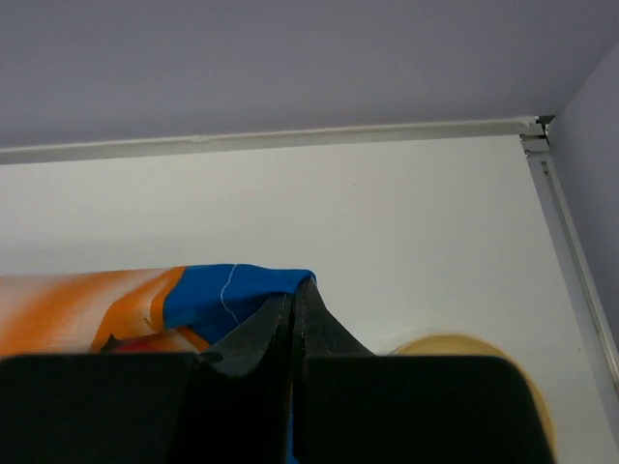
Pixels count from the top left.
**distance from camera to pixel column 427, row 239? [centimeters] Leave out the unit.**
50.9

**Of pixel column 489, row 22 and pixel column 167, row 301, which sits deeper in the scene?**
pixel column 489, row 22

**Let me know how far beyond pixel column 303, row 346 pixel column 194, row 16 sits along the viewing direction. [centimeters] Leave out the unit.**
32.7

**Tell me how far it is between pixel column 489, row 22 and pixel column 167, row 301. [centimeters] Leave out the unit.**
47.3

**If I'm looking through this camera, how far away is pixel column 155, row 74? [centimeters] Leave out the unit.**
47.8

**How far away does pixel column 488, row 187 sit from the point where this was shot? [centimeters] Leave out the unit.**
53.7

